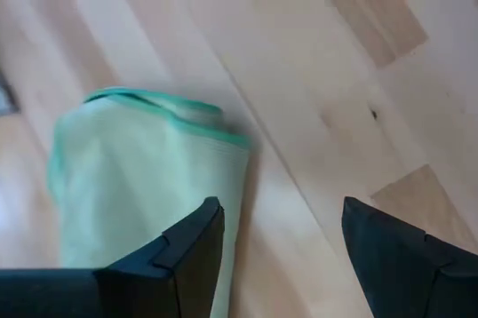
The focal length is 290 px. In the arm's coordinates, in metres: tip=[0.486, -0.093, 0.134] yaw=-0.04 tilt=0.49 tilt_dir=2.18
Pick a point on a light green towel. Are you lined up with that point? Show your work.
Light green towel: at (138, 169)
Spot straight below the gripper: (317, 192)
Offset right in the picture ~ -0.128 m
Offset up in the picture ~ 0.019 m
Picture right, in the arm's axes = (cos(yaw), sin(yaw)) = (cos(-0.04), sin(-0.04)) = (0.999, -0.040)
Picture up, in the arm's axes = (-sin(yaw), cos(yaw)) = (0.040, 0.999)
Move = offset right * picture right + offset up * picture up = -0.128 * (0.999, -0.040) + 0.019 * (0.040, 0.999) = (-0.127, 0.024) m
New position = tip + move = (0.486, -0.093) + (-0.127, 0.024) = (0.359, -0.069) m
Length of the move = sqrt((-0.127)**2 + 0.024**2) = 0.129 m
Lined up (within 0.02 m)? 0.129 >= 0.02, so no
